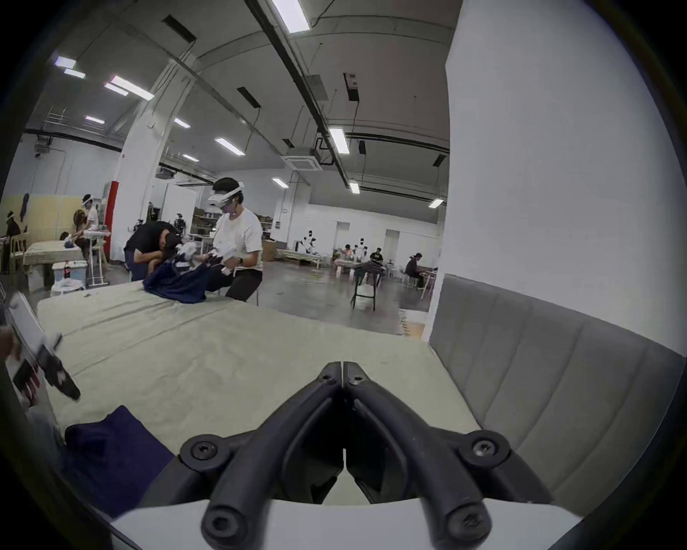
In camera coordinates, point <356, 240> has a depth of 28.8 feet.
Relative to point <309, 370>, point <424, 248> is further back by 25.9 feet.
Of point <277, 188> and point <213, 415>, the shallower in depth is point <213, 415>.
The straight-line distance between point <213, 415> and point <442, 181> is 35.4 feet.
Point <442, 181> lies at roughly 27.7 feet from the camera.
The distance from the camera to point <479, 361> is 1.7 feet.
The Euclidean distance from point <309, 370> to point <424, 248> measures 29.0 feet.
